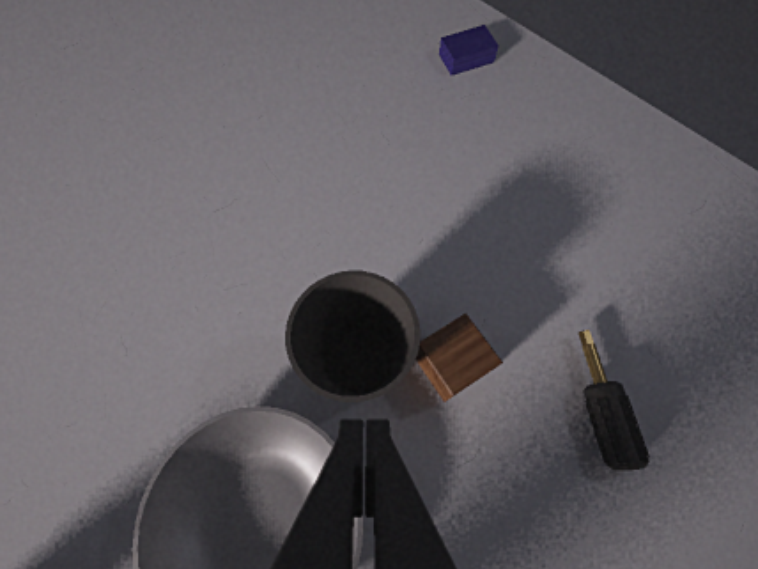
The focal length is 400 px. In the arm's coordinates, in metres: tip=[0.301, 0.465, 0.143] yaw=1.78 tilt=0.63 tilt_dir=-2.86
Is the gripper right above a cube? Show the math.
Cube: at (456, 357)
Going straight down, the gripper lands at: (376, 442)
Offset right in the picture ≈ 0.053 m
Offset up in the picture ≈ 0.052 m
Picture right, in the arm's axes = (cos(yaw), sin(yaw)) = (cos(1.78), sin(1.78)) = (-0.208, 0.978)
Picture up, in the arm's axes = (-sin(yaw), cos(yaw)) = (-0.978, -0.208)
Move = offset right × picture right + offset up × picture up = 0.053 × (-0.208, 0.978) + 0.052 × (-0.978, -0.208) = (-0.062, 0.041) m
Goal = tip + move = (0.301, 0.465) + (-0.062, 0.041) = (0.239, 0.506) m
Length of the move = √((-0.062)² + 0.041²) = 0.074 m
Lined up (within 0.02 m)? 0.074 ≥ 0.02, so no
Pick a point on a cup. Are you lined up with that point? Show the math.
Cup: at (353, 335)
Going straight down, the gripper lands at: (376, 442)
Offset right in the picture ≈ -0.017 m
Offset up in the picture ≈ 0.075 m
Picture right, in the arm's axes = (cos(yaw), sin(yaw)) = (cos(1.78), sin(1.78)) = (-0.208, 0.978)
Picture up, in the arm's axes = (-sin(yaw), cos(yaw)) = (-0.978, -0.208)
Move = offset right × picture right + offset up × picture up = -0.017 × (-0.208, 0.978) + 0.075 × (-0.978, -0.208) = (-0.070, -0.032) m
Goal = tip + move = (0.301, 0.465) + (-0.070, -0.032) = (0.231, 0.433) m
Length of the move = √((-0.070)² + (-0.032)²) = 0.077 m
Lined up (within 0.02 m)? 0.077 ≥ 0.02, so no
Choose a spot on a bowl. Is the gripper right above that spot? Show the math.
Bowl: at (222, 523)
Going straight down, the gripper lands at: (376, 442)
Offset right in the picture ≈ -0.101 m
Offset up in the picture ≈ -0.050 m
Picture right, in the arm's axes = (cos(yaw), sin(yaw)) = (cos(1.78), sin(1.78)) = (-0.208, 0.978)
Picture up, in the arm's axes = (-sin(yaw), cos(yaw)) = (-0.978, -0.208)
Move = offset right × picture right + offset up × picture up = -0.101 × (-0.208, 0.978) + (-0.050) × (-0.978, -0.208) = (0.070, -0.088) m
Goal = tip + move = (0.301, 0.465) + (0.070, -0.088) = (0.371, 0.377) m
Length of the move = √(0.070² + (-0.088)²) = 0.112 m
Lined up (within 0.02 m)? 0.112 ≥ 0.02, so no
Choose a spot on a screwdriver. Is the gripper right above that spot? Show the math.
Screwdriver: at (611, 415)
Going straight down, the gripper lands at: (376, 442)
Offset right in the picture ≈ 0.152 m
Offset up in the picture ≈ 0.017 m
Picture right, in the arm's axes = (cos(yaw), sin(yaw)) = (cos(1.78), sin(1.78)) = (-0.208, 0.978)
Picture up, in the arm's axes = (-sin(yaw), cos(yaw)) = (-0.978, -0.208)
Move = offset right × picture right + offset up × picture up = 0.152 × (-0.208, 0.978) + 0.017 × (-0.978, -0.208) = (-0.048, 0.145) m
Goal = tip + move = (0.301, 0.465) + (-0.048, 0.145) = (0.253, 0.610) m
Length of the move = √((-0.048)² + 0.145²) = 0.153 m
Lined up (within 0.02 m)? 0.153 ≥ 0.02, so no
